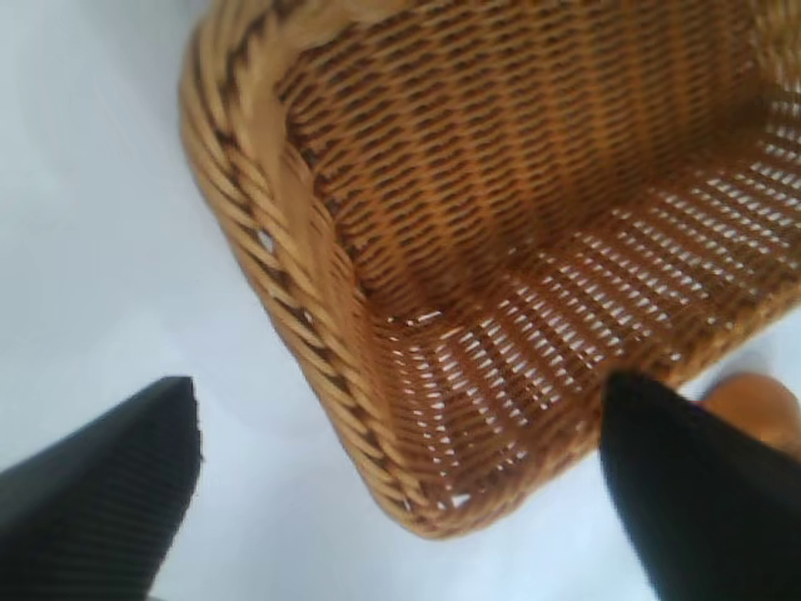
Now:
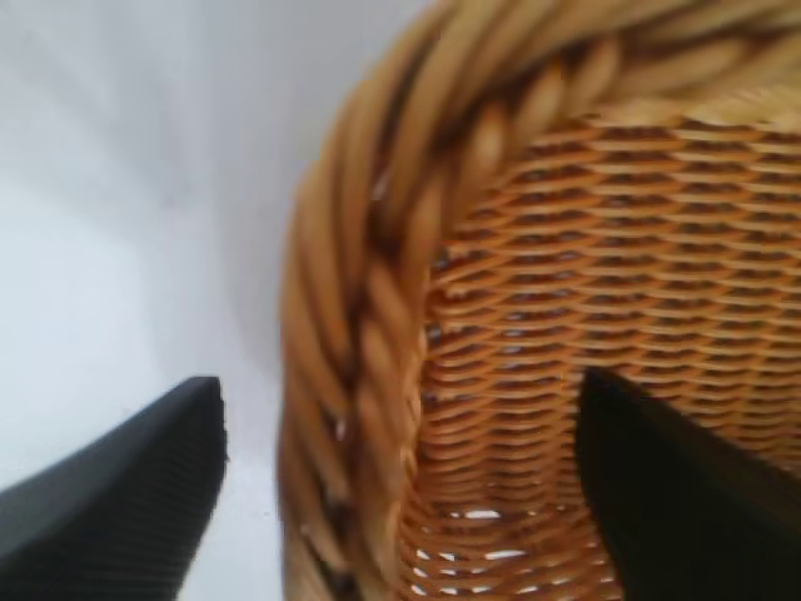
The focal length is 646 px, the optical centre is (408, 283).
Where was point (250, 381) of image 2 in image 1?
[171, 145]
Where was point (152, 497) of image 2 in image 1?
on the gripper
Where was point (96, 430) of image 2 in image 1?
[38, 175]
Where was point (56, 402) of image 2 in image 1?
[6, 143]
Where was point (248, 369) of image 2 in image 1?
[169, 134]
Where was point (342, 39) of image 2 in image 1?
out of view
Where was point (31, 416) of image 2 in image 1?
out of view
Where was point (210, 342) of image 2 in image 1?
[140, 104]
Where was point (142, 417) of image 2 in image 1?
on the gripper
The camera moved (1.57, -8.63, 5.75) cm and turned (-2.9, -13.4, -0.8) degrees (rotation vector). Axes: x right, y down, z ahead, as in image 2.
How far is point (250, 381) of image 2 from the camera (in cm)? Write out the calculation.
Match in image 1: (171, 145)
Lens distortion: small
Corrected for the turn = (171, 145) rotated by (2.9, 13.4, 0.8) degrees = (332, 117)
Disparity in y = 117 − 381 = -264 px
Pixels from centre = 117 − 283 = -166 px
Depth = (focal length × move down − pixels from centre × move ahead) / disparity = (646 × (-8.63) − (-166) × 5.75) / (-264) = (-5574.98 − (-954.5)) / (-264) = -4620.48 / (-264) = 17.5 cm
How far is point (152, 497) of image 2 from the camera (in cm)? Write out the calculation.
Match in image 1: it moves with the camera, so can't triangulate
Estimated depth ≈ 9.2 cm
